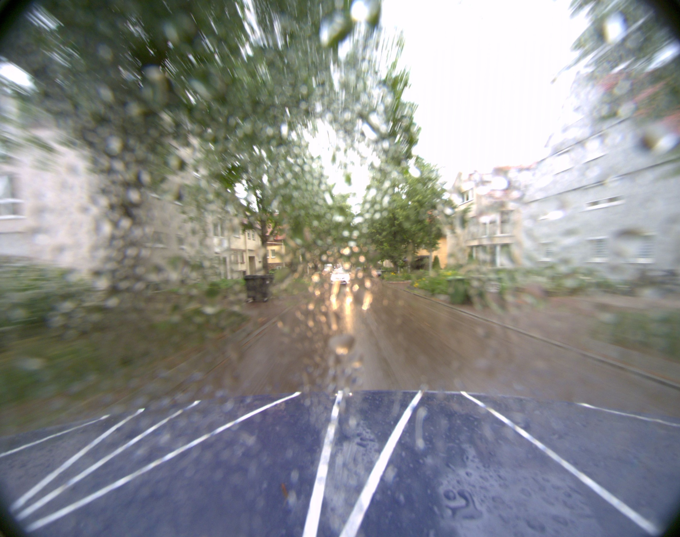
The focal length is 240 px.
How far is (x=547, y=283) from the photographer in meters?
10.8

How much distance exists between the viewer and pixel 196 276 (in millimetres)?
13437

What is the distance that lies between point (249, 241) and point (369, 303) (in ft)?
66.1

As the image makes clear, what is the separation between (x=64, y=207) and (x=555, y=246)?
2561cm

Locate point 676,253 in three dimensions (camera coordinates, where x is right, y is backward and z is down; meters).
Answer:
(12.67, -9.01, -0.66)

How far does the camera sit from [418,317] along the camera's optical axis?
792 cm

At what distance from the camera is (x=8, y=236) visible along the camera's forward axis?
1118cm

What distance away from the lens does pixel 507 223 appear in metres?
24.1

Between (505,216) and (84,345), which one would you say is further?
(505,216)

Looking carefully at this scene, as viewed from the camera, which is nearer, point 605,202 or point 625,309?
point 625,309

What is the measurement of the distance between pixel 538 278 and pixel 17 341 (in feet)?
60.3

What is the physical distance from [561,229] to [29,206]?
27.1 m

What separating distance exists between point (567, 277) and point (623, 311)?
15.5ft

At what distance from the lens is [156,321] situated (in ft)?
15.2

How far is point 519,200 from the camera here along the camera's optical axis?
757 inches

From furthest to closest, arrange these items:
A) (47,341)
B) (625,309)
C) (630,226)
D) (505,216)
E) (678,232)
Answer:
1. (505,216)
2. (630,226)
3. (678,232)
4. (625,309)
5. (47,341)

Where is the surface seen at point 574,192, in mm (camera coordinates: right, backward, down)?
(12612, -12943, -4272)

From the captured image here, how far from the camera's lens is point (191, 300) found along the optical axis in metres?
12.0

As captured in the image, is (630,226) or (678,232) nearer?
(678,232)

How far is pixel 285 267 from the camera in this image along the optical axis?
32.1m

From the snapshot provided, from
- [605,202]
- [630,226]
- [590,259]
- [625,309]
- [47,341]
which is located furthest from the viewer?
[590,259]

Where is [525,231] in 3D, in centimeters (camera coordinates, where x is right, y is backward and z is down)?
(1266, -1645, -276)

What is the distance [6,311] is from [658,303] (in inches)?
714
